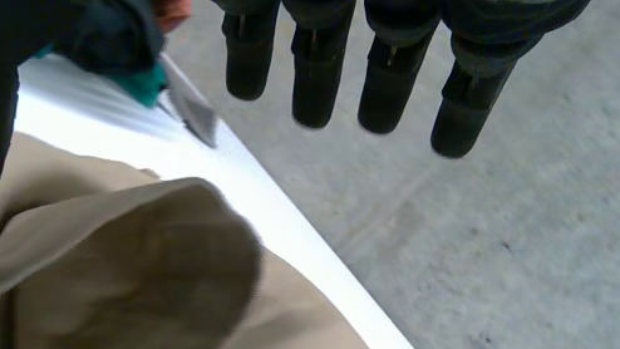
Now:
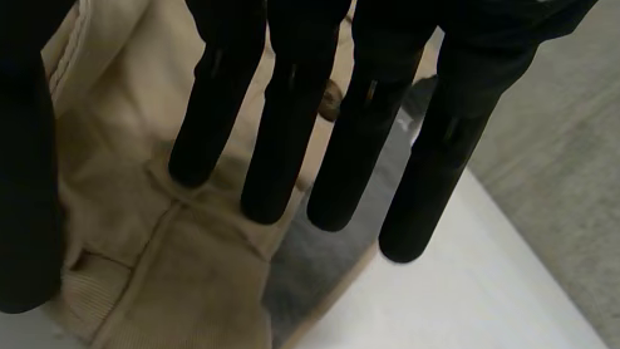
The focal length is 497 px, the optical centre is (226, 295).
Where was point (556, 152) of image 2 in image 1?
[391, 226]
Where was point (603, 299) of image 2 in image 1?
out of view
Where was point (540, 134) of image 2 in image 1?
[377, 212]
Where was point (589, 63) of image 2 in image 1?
[405, 154]
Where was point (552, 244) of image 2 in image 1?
[398, 304]
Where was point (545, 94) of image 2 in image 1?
[376, 178]
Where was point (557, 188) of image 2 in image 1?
[396, 257]
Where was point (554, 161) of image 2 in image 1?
[390, 234]
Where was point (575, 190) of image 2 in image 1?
[409, 258]
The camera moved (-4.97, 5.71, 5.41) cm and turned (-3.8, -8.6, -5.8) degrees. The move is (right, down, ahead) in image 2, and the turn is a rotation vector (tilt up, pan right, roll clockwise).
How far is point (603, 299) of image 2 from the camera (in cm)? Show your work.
In image 1: out of view, so can't triangulate
Depth by eye ≈ 53.4 cm
